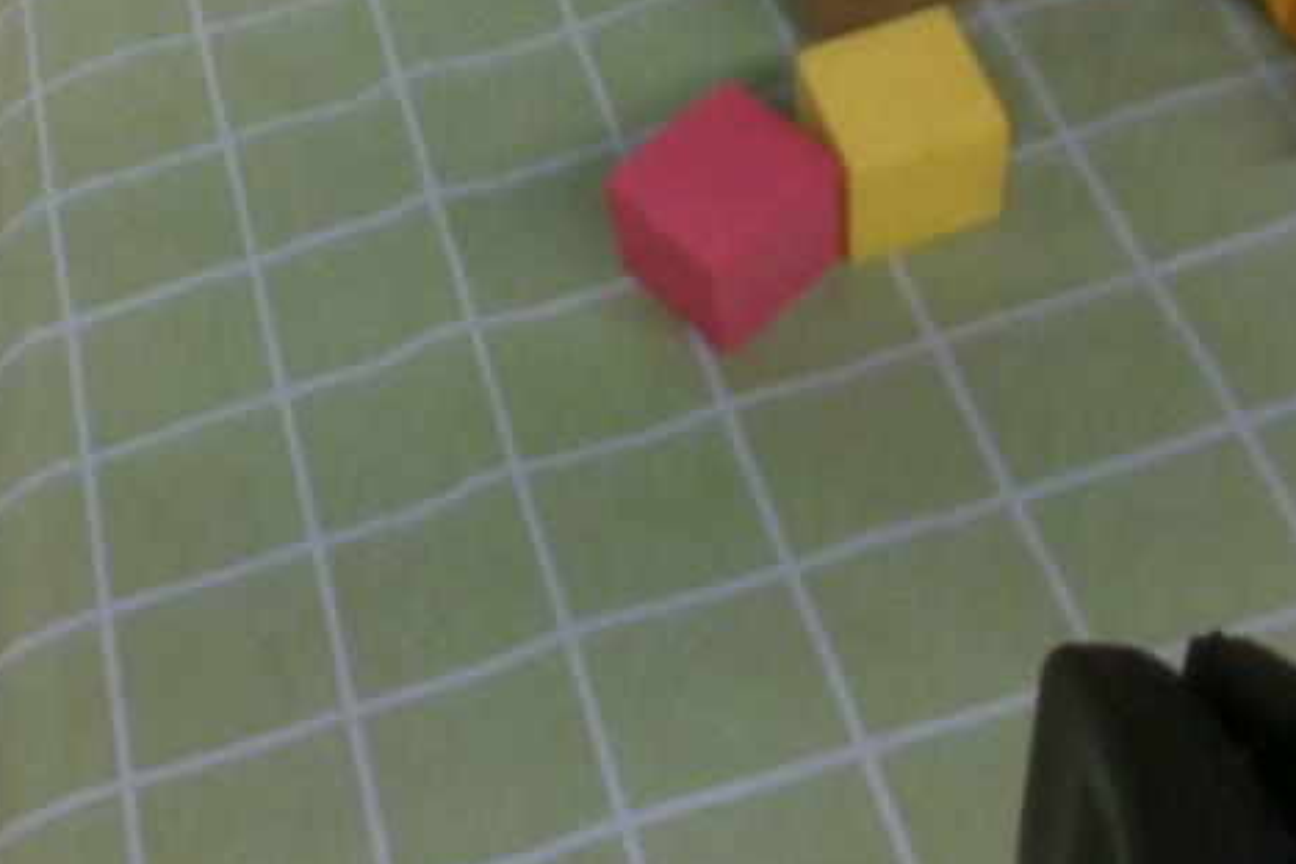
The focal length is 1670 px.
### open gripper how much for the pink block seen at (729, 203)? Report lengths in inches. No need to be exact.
2 in

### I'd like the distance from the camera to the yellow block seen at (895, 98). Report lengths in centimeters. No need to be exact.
38 cm

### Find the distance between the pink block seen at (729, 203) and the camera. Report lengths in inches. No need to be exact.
15 in

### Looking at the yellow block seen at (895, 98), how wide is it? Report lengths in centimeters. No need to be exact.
4 cm

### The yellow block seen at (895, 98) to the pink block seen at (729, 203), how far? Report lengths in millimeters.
46 mm

